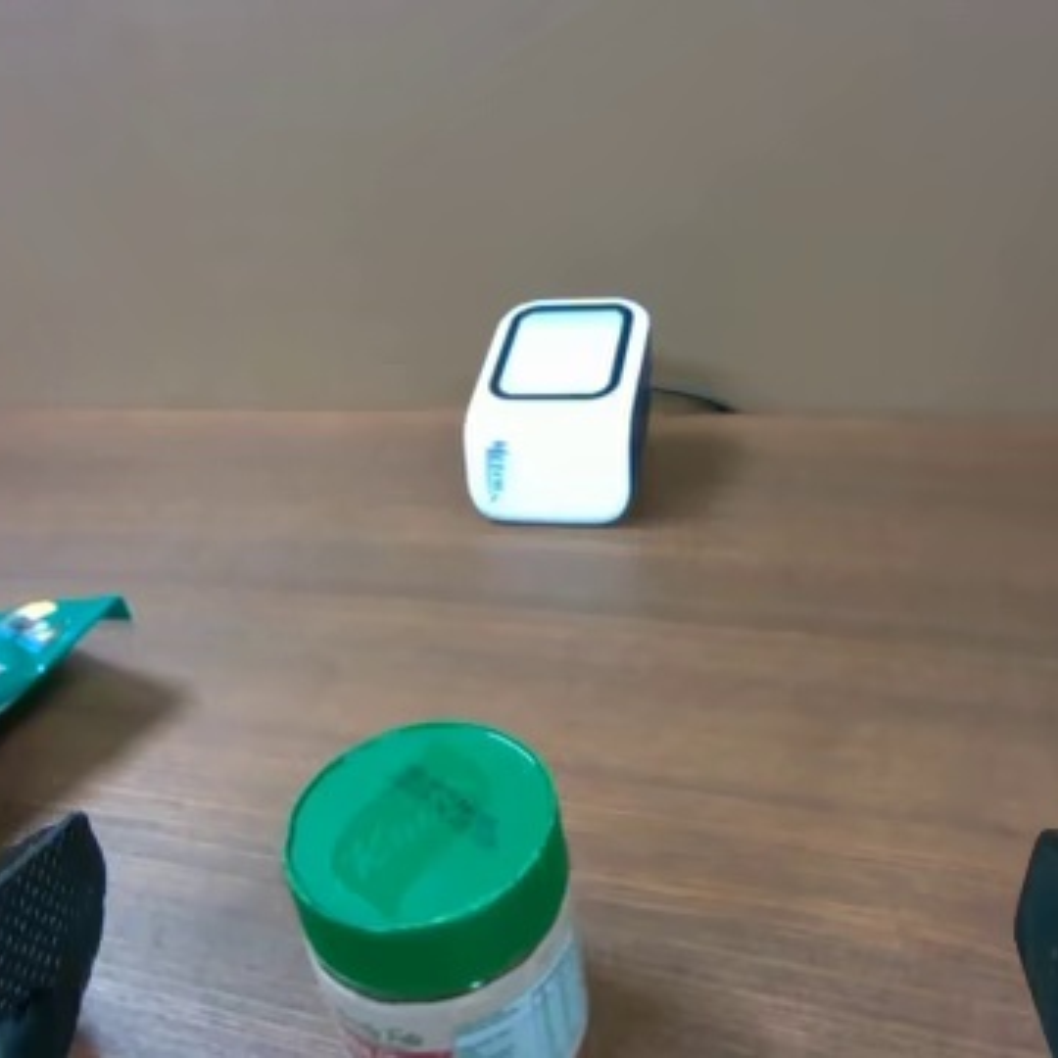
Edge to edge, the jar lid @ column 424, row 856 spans 6cm.
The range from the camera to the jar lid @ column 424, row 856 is 21cm.
